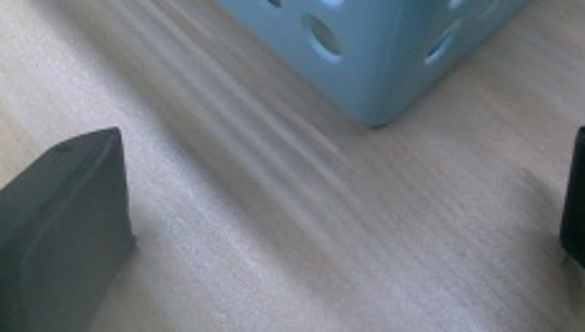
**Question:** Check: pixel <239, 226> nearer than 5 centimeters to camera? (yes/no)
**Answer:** No

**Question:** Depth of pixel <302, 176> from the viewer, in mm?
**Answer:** Around 108 millimeters

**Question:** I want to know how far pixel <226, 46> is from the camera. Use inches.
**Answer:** Around 4.8 inches

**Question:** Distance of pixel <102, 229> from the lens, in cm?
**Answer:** Around 8.0 centimeters

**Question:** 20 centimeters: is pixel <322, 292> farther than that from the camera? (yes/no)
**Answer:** No

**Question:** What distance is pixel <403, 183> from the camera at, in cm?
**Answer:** Around 10.7 centimeters

